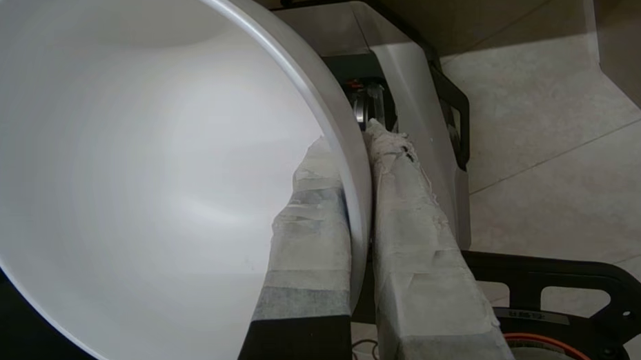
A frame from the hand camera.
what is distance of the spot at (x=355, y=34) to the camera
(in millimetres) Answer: roughly 802 mm
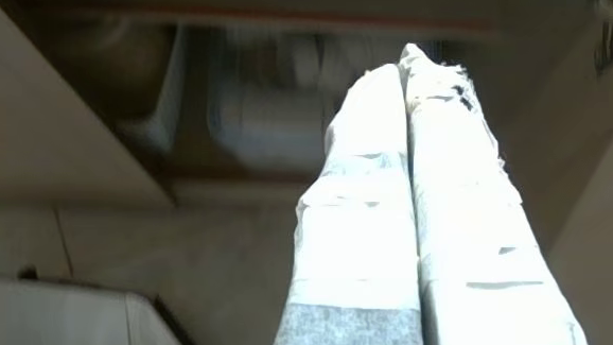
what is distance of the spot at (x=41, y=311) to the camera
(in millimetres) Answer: roughly 933 mm
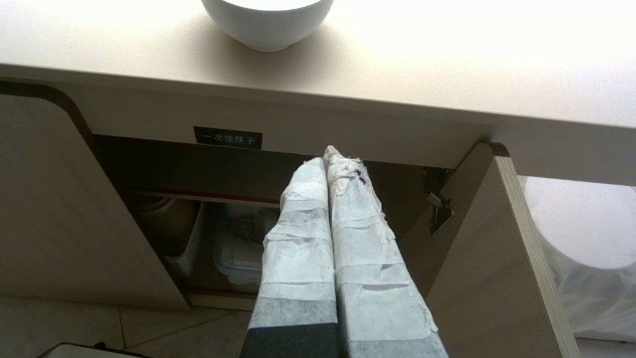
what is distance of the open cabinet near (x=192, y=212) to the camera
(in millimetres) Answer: roughly 944 mm
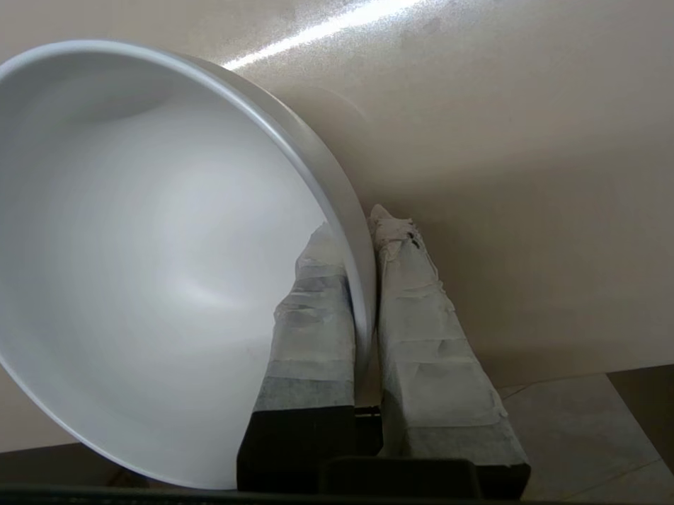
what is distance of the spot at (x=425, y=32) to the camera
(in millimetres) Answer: roughly 136 mm
